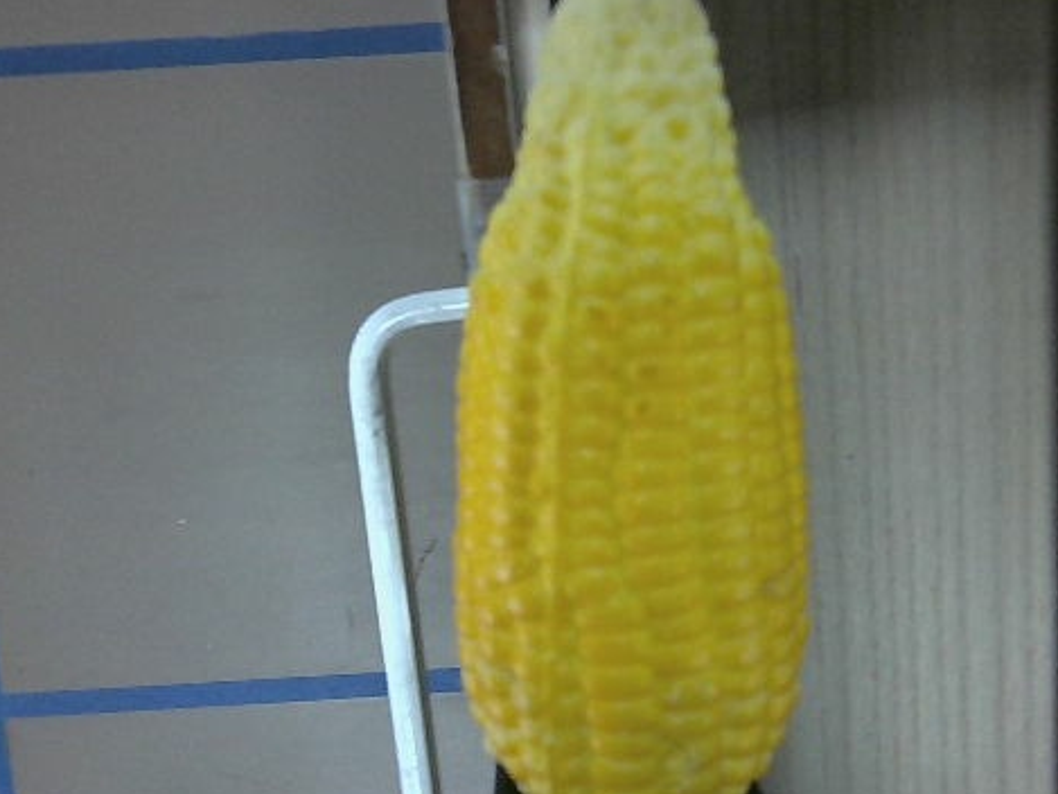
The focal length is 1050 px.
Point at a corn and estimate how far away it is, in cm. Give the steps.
Pixel: (630, 553)
Endpoints: (459, 453), (801, 453)
Apparent span = 801 - 459 = 342 px
Actual span ≈ 4.1 cm
Distance from the camera = focal length × actual span / apparent span = 1050 × 4.1 / 342 = 12.6 cm
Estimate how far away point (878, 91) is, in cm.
24.6
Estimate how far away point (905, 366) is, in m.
0.25
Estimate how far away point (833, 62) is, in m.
0.24
